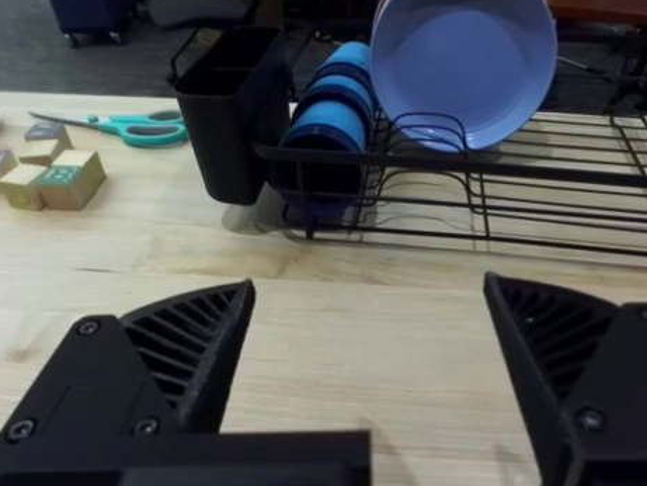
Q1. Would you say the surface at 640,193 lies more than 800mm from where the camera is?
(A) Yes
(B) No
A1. (B)

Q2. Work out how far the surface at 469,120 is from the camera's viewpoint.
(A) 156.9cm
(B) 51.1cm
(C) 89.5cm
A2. (B)

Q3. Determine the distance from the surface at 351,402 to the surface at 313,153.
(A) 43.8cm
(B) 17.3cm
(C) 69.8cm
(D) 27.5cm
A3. (B)

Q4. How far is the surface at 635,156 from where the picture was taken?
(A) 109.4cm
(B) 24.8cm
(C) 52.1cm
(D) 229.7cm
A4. (C)

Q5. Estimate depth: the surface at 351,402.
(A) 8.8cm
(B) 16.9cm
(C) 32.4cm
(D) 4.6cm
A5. (C)

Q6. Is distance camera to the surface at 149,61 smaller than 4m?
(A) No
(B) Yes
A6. (B)

